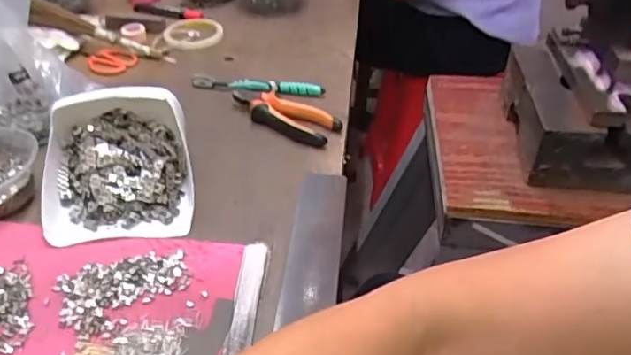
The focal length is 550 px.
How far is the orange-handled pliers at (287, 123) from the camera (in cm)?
69.9
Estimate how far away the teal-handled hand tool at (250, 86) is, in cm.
76.9
